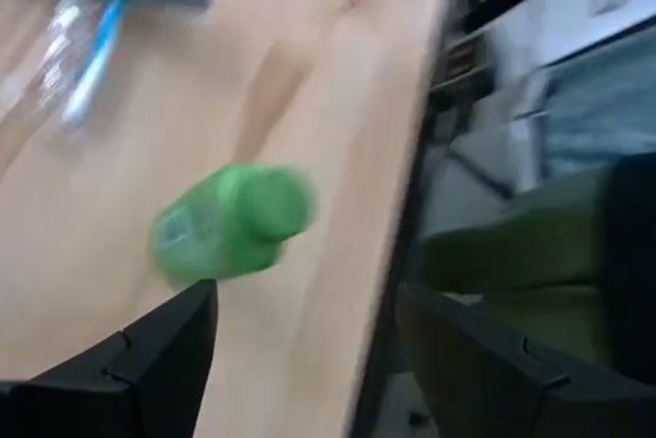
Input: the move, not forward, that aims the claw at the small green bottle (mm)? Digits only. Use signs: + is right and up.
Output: -23, 12
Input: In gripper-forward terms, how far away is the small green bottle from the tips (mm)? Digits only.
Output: 28
